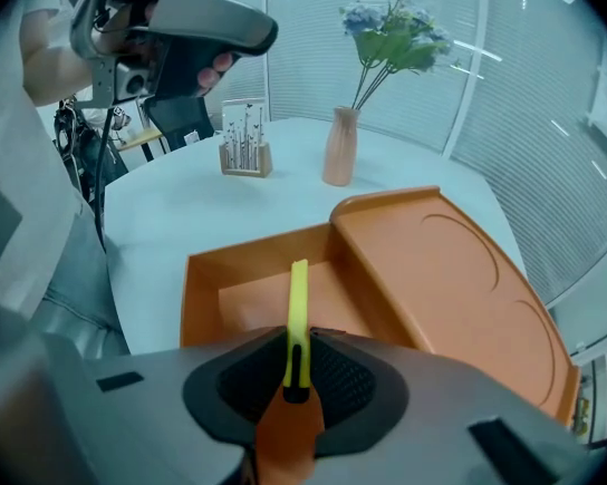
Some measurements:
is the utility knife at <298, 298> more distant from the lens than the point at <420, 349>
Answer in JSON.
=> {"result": true}
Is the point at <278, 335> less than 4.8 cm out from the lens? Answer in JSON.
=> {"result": false}
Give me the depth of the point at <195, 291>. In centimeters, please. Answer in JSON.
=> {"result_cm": 10.8}
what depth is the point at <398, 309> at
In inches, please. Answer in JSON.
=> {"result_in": 3.3}
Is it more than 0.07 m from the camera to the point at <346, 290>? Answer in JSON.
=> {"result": true}
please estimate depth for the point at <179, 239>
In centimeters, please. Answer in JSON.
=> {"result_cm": 20.4}
